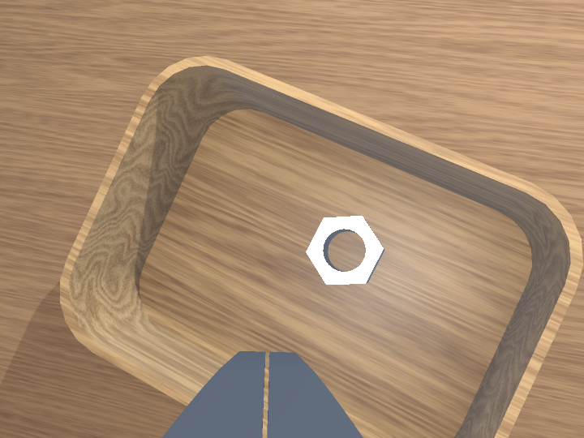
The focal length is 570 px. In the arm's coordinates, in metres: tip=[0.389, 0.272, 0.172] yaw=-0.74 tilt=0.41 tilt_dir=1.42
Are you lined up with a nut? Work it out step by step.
Nut: pixel (324, 240)
Going straight down, the gripper lands at: (347, 310)
Error right in the picture ≈ -0.012 m
Error up in the picture ≈ 0.041 m
Picture right, in the arm's axes = (cos(yaw), sin(yaw)) = (cos(-0.74), sin(-0.74)) = (0.738, -0.674)
Picture up, in the arm's axes = (-sin(yaw), cos(yaw)) = (0.674, 0.738)
Move = error right × picture right + error up × picture up = -0.012 × (0.738, -0.674) + 0.041 × (0.674, 0.738) = (0.019, 0.038) m
Goal = tip + move = (0.389, 0.272) + (0.019, 0.038) = (0.408, 0.310) m
Length of the move = √(0.019² + 0.038²) = 0.042 m
Lined up (within 0.02 m)? 0.042 ≥ 0.02, so no
